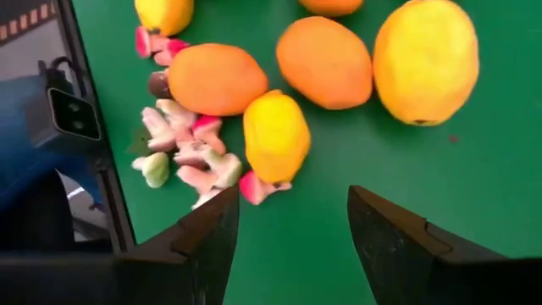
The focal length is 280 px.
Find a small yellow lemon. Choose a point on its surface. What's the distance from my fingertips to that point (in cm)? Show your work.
Where the fingertips would meet: at (296, 199), depth ≈ 10.9 cm
Small yellow lemon: at (275, 136), depth ≈ 19.4 cm
Ahead = object depth - fingertip depth = 19.4 - 10.9 = 8.5 cm
Right of the fingertips ≈ -0.6 cm
Down from the fingertips ≈ -2.9 cm
Total distance = √(ahead² + right² + down²) = √(8.5² + (-0.6)² + (-2.9)²) = 9.0 cm
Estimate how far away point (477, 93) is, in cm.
22.1
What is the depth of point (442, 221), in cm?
20.7
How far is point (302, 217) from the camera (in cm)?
22.5
